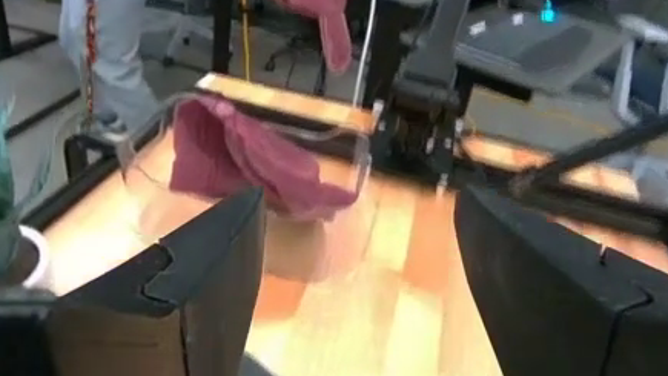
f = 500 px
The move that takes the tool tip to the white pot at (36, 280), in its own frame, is 22.7 cm left, 19.7 cm down and 23.1 cm forward.
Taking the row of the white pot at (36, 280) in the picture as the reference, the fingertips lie above it.
